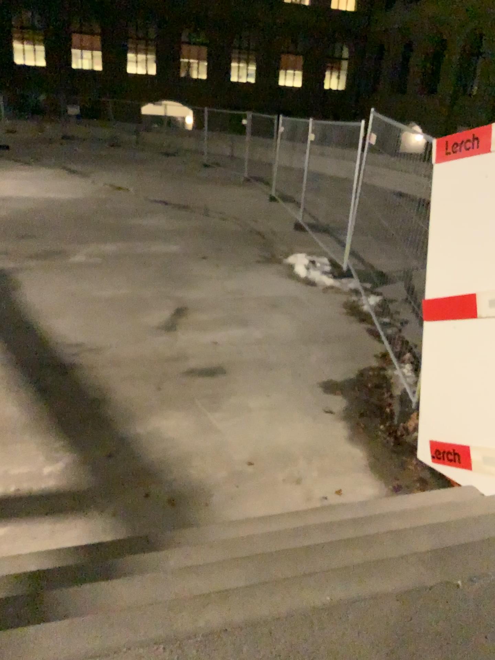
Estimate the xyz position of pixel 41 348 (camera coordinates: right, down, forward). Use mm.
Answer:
(-1830, 225, 4938)

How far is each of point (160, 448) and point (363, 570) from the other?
1980mm

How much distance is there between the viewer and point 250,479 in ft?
11.5

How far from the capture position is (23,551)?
2641 millimetres

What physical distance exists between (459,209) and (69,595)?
2.86 meters

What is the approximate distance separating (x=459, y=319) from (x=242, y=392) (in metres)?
1.85

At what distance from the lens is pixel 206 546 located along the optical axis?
249 cm

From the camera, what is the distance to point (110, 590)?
210 centimetres

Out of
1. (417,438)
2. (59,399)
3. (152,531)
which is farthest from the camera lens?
(59,399)

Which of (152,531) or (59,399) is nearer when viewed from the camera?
(152,531)

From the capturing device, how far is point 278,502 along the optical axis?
3.27 metres

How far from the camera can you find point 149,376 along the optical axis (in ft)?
15.1

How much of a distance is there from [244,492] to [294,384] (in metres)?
1.51

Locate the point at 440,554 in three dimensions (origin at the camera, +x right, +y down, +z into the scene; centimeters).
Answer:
(74, 88, 211)

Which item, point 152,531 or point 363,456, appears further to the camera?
point 363,456

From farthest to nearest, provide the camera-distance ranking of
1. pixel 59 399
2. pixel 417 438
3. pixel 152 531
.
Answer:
pixel 59 399
pixel 417 438
pixel 152 531

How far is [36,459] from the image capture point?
3.53 metres

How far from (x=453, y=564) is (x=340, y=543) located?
533mm

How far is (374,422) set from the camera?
165 inches

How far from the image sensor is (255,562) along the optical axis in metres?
2.23

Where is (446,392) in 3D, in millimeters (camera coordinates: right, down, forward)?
(1255, 435, 3484)

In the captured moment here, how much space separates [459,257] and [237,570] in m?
2.25
